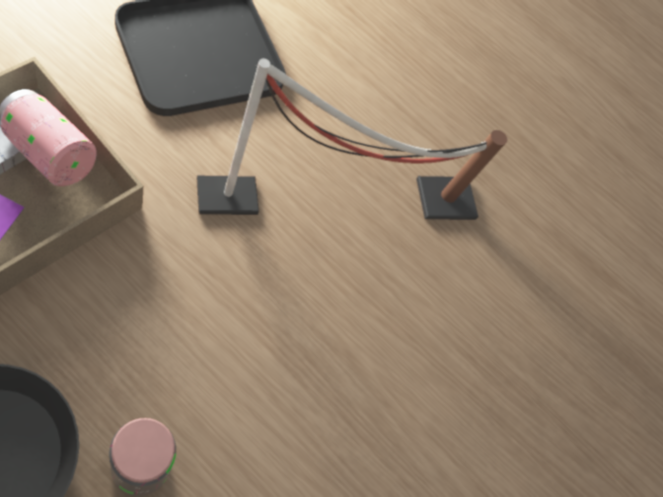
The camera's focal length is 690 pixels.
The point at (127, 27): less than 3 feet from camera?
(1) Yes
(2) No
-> 2
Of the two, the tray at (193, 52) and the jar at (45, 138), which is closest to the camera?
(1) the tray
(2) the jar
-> 2
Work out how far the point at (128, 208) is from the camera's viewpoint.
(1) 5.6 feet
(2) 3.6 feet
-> 2
